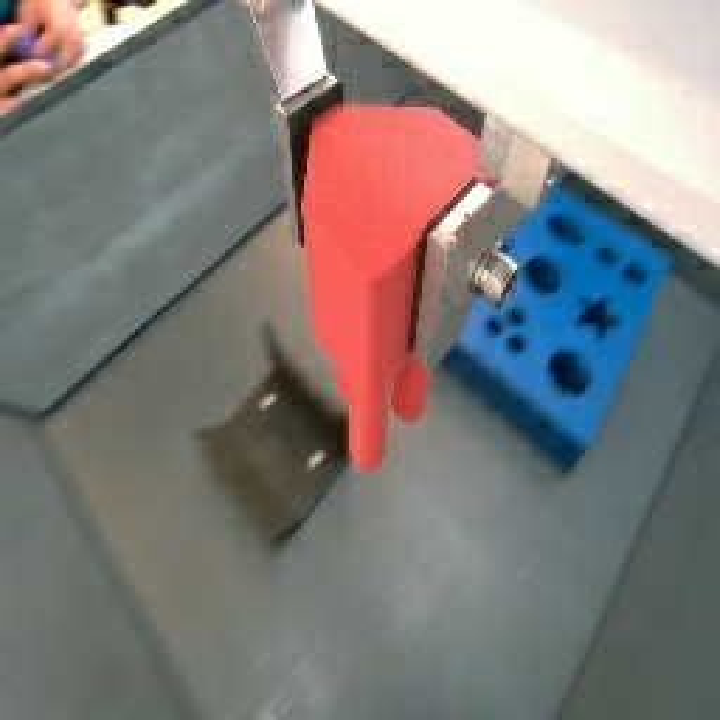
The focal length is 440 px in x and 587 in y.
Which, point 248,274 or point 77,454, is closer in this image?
point 77,454

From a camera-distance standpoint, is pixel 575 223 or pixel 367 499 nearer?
pixel 367 499

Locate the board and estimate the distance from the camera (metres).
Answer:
(561,319), 0.469 metres

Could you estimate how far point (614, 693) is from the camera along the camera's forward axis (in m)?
0.358

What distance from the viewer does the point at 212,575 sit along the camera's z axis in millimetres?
420

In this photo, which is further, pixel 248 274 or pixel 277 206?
pixel 277 206

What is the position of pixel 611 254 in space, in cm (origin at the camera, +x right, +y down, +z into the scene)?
(30.4, -9.3, 51.0)

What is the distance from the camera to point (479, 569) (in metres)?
0.416

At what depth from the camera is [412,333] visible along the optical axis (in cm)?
13.5

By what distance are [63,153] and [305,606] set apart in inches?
17.94

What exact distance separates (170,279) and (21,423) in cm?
19.8

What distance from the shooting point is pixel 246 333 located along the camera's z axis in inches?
21.00

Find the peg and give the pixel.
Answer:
[361, 268]

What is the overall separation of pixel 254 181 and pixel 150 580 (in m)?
0.390

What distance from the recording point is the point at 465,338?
460mm

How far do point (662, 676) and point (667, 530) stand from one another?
0.098m

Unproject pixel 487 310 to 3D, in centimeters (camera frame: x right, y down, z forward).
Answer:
(14.8, -4.0, 47.5)

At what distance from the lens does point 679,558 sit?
0.393m

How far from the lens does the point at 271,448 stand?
0.464 metres
